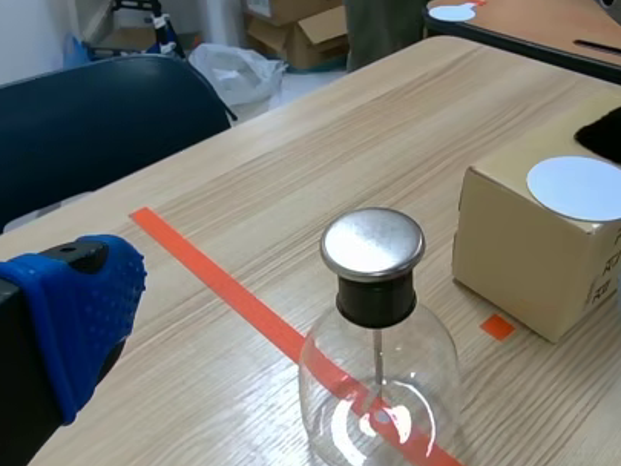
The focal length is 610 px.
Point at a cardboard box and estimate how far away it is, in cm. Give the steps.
Pixel: (310, 42)
Edges: (296, 22), (302, 69)
Span in the image = sqrt((302 - 296)**2 + (69 - 22)**2) = 47 px
True span ~ 18.0 cm
Depth = focal length * true span / span in the image = 610 * 18.0 / 47 = 233.6 cm
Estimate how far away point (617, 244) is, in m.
0.40
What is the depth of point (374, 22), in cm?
123.4
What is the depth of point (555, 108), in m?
0.68
